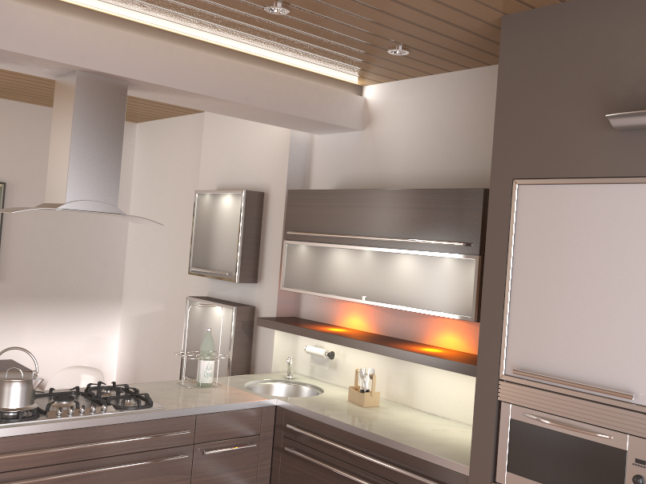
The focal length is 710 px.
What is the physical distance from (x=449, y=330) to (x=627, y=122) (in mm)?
1602

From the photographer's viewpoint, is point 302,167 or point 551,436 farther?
point 302,167

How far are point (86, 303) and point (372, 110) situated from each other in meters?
3.37

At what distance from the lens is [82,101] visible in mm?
3145

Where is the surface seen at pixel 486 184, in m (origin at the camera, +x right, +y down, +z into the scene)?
(0.81, -0.29, 3.54)

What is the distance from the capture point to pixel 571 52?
8.43 ft

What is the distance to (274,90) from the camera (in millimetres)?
3758

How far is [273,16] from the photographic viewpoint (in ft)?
9.89

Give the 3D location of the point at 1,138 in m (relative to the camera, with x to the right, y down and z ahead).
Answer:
(-2.58, -0.83, 5.63)

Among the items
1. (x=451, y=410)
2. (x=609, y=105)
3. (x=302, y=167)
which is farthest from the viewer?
(x=302, y=167)

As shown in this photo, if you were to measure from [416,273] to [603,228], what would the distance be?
112 cm

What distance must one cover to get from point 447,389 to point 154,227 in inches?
129

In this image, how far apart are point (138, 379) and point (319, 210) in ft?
9.65

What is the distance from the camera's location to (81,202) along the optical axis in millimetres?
3156

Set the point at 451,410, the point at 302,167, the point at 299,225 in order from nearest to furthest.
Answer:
the point at 451,410 < the point at 299,225 < the point at 302,167

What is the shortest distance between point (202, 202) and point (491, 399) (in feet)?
9.10

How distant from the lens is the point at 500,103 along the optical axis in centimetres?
279

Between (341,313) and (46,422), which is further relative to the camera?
(341,313)

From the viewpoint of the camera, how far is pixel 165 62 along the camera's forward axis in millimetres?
3323

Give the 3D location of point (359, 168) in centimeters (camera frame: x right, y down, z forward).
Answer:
(22, -44, 421)

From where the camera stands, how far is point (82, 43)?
3051 millimetres

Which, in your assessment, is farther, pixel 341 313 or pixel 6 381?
pixel 341 313

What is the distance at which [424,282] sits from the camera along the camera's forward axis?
3.40m
